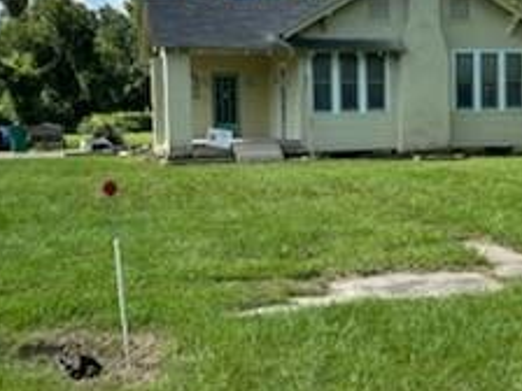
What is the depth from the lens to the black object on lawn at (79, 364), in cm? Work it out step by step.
Opposite edges: (58, 365), (102, 365)
Physical span across the line of sight: about 24.6 cm
Apparent span = 102 - 58 = 44 px
Focal length: about 860 px
Depth = focal length * physical span / apparent span = 860 * 24.6 / 44 = 480.8 cm
